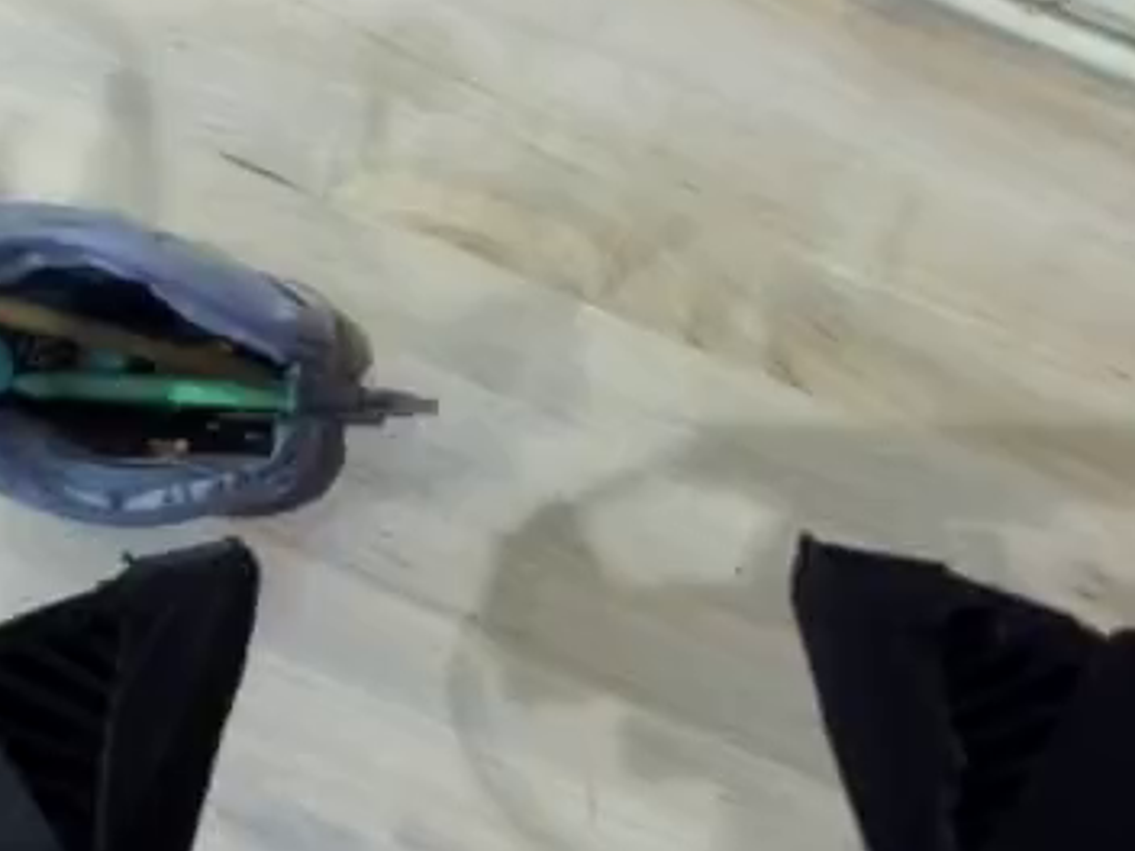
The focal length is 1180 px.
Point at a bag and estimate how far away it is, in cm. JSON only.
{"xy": [133, 462], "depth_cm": 42.6}
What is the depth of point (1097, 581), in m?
0.447
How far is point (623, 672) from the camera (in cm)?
46.1
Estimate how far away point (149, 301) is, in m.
0.432
